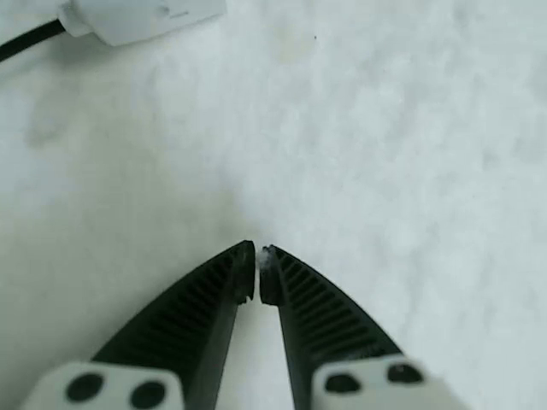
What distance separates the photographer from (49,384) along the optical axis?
0.232 feet

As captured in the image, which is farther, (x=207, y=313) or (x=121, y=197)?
(x=121, y=197)

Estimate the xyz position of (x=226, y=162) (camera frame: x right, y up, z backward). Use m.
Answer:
(-0.021, 0.016, -0.145)

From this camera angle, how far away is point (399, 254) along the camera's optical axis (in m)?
0.142

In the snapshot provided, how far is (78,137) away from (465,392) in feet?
0.552

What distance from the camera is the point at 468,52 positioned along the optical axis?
0.501 feet

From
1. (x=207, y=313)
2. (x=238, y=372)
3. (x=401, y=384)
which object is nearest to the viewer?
(x=401, y=384)

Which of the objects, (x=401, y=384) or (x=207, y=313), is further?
(x=207, y=313)

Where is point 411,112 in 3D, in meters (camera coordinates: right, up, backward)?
(0.050, 0.036, -0.149)

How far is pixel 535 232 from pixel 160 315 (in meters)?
0.135

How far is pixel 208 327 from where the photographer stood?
0.094 metres

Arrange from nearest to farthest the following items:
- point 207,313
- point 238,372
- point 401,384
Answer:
point 401,384
point 207,313
point 238,372

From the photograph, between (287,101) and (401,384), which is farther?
(287,101)

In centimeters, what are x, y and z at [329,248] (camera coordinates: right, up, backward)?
(1.7, -1.6, -14.2)

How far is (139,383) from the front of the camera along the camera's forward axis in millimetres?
72

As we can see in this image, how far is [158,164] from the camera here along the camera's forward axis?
0.144 meters

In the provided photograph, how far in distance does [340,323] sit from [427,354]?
0.062 meters

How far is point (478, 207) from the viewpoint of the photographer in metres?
0.145

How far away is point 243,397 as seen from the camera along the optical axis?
0.135 metres

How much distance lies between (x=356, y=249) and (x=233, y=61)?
0.086 m

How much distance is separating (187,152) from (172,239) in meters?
0.033

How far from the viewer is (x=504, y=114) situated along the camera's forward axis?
15.0 centimetres
